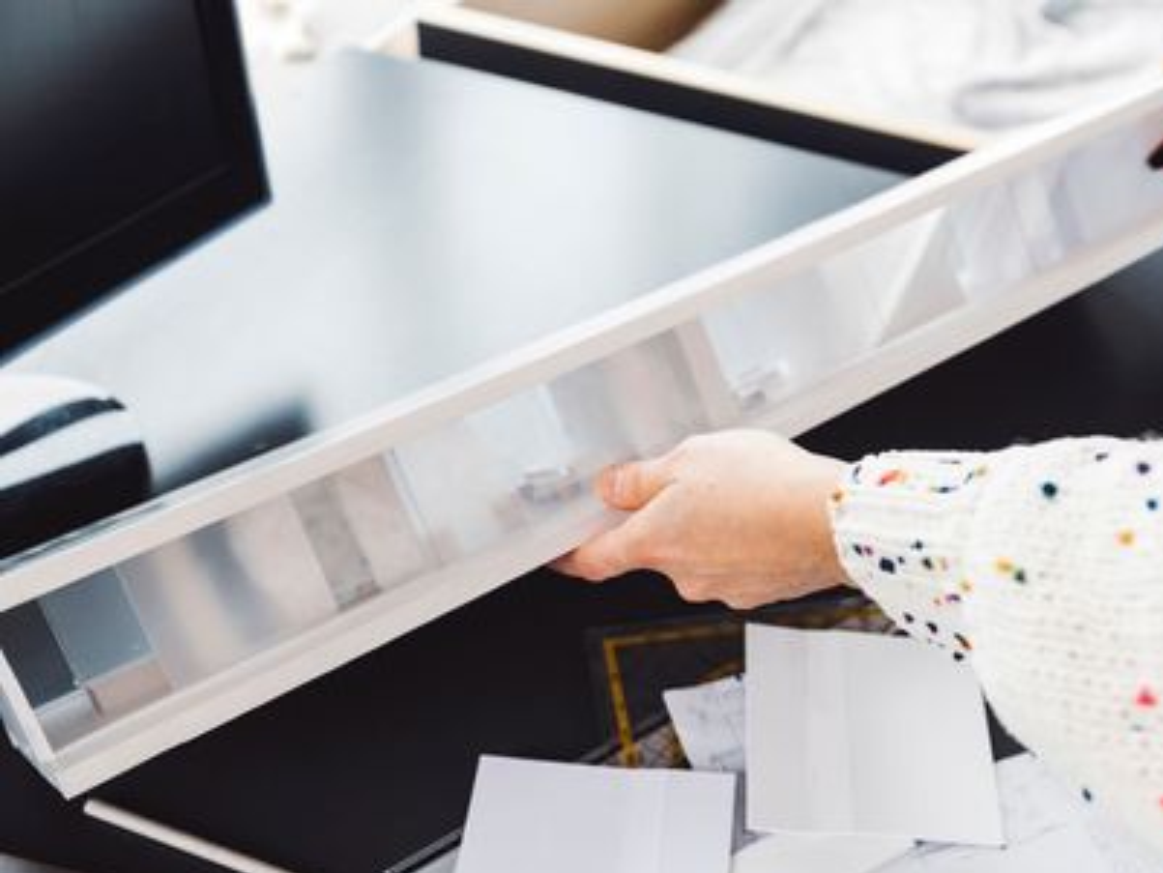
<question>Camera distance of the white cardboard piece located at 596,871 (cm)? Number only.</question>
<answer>111.0</answer>
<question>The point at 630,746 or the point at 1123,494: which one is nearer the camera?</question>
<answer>point at 1123,494</answer>
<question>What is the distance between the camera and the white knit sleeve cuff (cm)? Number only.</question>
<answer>100.6</answer>
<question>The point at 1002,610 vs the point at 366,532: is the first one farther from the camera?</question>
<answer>no</answer>
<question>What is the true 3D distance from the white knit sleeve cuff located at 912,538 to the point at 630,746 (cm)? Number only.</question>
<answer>24.1</answer>
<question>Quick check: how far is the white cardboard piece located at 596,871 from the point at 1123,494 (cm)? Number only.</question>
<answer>35.4</answer>
